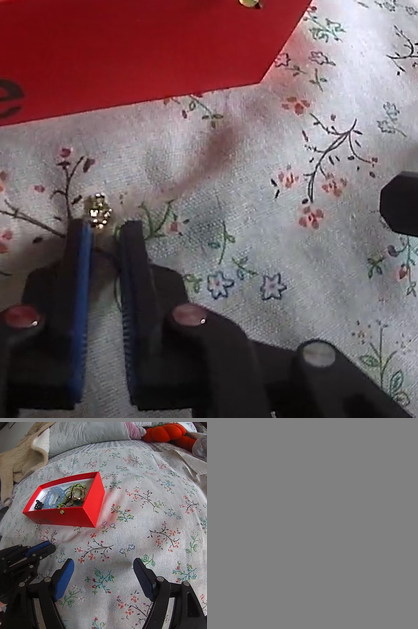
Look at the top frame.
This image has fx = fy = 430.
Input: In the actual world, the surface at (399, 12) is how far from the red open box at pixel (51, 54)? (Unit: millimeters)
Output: 229mm
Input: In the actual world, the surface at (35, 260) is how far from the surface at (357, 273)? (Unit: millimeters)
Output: 109mm
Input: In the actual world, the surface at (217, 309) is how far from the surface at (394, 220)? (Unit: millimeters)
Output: 60mm
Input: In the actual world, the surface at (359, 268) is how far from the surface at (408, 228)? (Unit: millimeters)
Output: 34mm
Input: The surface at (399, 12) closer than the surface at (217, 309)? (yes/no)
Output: No
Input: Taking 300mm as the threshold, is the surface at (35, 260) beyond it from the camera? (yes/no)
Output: No
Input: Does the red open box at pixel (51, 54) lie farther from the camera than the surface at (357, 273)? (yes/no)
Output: No
